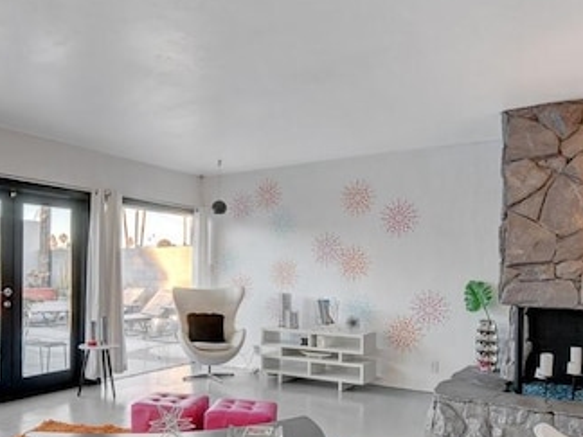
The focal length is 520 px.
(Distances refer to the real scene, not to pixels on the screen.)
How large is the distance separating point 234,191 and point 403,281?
2.52 metres

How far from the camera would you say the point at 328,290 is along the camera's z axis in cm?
637

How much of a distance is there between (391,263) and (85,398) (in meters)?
3.58

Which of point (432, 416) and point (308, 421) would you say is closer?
point (308, 421)

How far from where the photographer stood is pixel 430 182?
233 inches

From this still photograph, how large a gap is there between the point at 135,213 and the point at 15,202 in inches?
72.1

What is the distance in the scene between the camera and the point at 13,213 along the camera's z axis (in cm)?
474

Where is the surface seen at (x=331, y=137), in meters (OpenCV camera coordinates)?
(0.36, -0.78, 5.43)

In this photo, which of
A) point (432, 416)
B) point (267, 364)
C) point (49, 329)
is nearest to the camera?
point (432, 416)

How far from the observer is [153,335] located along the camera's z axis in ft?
21.6

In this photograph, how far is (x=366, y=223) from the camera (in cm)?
622

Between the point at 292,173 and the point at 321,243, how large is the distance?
98 centimetres

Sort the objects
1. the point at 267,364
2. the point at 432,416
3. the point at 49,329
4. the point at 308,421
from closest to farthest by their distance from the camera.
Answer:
the point at 308,421, the point at 432,416, the point at 49,329, the point at 267,364

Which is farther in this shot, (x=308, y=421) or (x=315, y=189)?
(x=315, y=189)

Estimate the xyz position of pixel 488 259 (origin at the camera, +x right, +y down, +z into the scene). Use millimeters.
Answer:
(1926, 445, 5603)

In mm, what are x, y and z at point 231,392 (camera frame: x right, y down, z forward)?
(-649, 1860, 5373)

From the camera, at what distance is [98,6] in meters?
2.59

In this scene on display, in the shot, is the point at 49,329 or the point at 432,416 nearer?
the point at 432,416

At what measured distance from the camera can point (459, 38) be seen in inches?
127

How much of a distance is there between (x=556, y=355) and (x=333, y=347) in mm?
2213

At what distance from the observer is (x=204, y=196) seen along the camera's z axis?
7.26 meters

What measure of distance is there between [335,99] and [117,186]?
113 inches

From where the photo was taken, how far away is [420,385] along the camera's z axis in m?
5.75
